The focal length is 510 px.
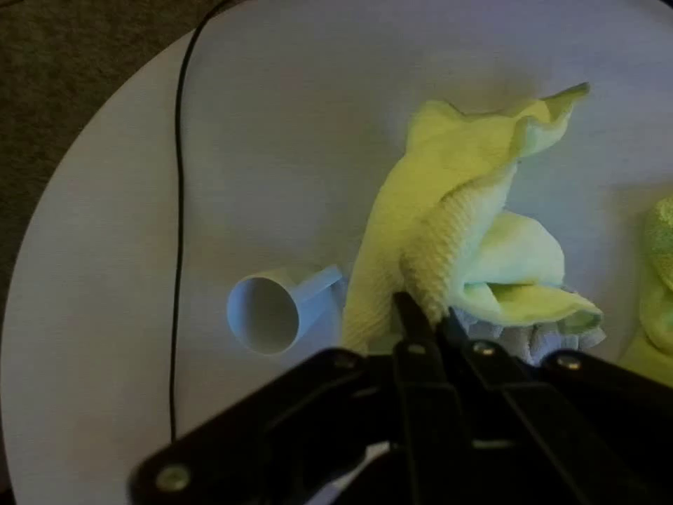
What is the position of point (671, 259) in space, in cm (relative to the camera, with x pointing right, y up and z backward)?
(28.2, -0.6, -43.7)

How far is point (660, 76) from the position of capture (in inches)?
16.85

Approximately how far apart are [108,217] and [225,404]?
299 millimetres

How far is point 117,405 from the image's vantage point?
0.769m

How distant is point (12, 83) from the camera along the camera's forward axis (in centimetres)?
161.5

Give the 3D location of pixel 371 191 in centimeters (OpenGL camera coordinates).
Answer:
(3.7, 6.4, -54.7)

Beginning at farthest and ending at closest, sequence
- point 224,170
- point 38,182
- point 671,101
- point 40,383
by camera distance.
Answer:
point 38,182
point 40,383
point 224,170
point 671,101

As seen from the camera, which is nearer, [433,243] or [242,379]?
[433,243]

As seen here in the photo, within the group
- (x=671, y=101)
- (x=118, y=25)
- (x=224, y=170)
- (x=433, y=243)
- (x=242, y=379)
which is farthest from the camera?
(x=118, y=25)

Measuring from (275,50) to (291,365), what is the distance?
36.5 centimetres

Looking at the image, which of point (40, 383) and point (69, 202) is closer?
point (69, 202)

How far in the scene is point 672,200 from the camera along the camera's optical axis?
0.431 m

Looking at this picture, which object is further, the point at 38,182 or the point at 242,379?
the point at 38,182

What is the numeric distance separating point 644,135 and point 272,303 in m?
0.379

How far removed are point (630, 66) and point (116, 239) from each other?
2.036ft

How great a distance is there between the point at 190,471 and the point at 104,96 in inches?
64.82

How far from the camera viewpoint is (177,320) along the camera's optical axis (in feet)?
2.262

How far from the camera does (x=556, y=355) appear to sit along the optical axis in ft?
0.405

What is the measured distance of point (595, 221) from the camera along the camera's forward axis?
47.0 cm

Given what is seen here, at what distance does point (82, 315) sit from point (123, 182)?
0.739 ft

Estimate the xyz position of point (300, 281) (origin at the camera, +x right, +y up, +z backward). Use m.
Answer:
(-0.036, -0.029, -0.510)

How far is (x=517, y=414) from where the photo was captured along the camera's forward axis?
9.6 centimetres

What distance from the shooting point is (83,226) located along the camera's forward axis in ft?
2.339
